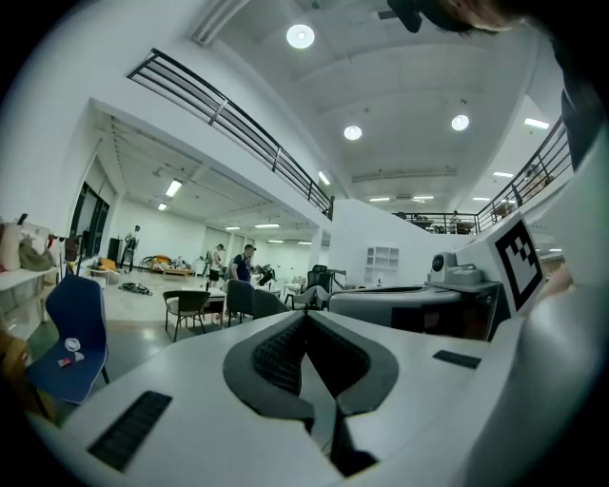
What depth does the camera see pixel <353, 269> at? Tell me briefly.
Relative to the camera, pixel <353, 269> sits at a depth of 457 centimetres.
What's the distance from my viewpoint to pixel <383, 143>? Tell me briefly.
Measured from the camera, pixel <383, 143> is 477 centimetres away.
Ranking pixel <209, 193> and pixel <416, 165> by distance from the camera, which comes out farther? Tell me briefly.
Between pixel <209, 193> and pixel <416, 165>, the one lying at greater depth is pixel <416, 165>.
Pixel <363, 239> closer than 600 centimetres to the lens? (yes/no)
yes
Using depth, how far is pixel <188, 201> from pixel <209, 193>? Tell me briefly.
Pixel <209, 193> lies at a distance from pixel <188, 201> of about 138 centimetres.
Does pixel <364, 206> sit beyond the 230 centimetres mark from the camera? (yes/no)
yes
